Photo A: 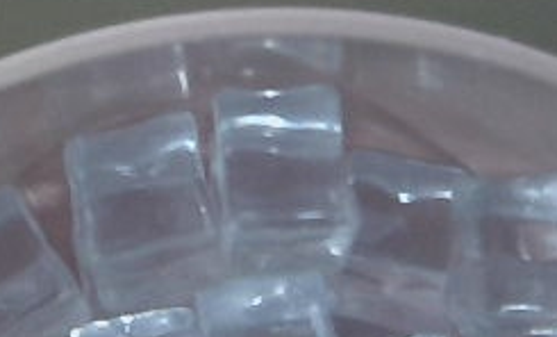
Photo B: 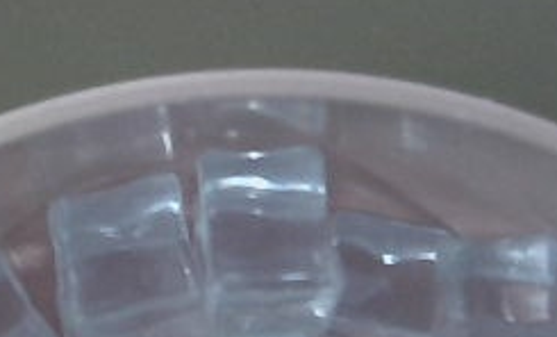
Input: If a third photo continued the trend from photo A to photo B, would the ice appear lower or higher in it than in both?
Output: Lower
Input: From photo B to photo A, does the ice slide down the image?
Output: No
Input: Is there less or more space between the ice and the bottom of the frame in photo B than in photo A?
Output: Less
